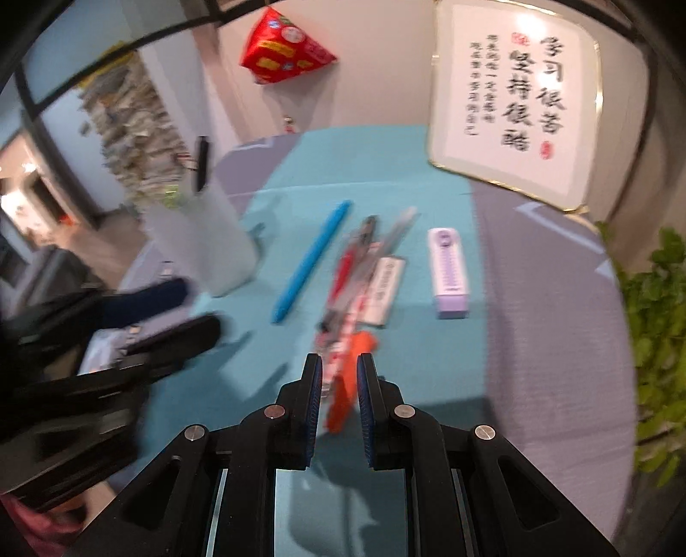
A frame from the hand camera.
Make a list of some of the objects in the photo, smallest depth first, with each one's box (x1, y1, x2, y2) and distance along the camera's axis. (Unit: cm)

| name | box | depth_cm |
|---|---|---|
| orange marker | [326, 331, 378, 433] | 15.3 |
| purple and white box | [428, 228, 469, 319] | 17.1 |
| gray pen | [319, 207, 417, 344] | 17.7 |
| white pen holder | [144, 178, 258, 297] | 17.8 |
| white eraser | [360, 256, 406, 326] | 18.3 |
| blue pen | [272, 201, 352, 323] | 19.9 |
| red pen | [326, 216, 376, 307] | 21.7 |

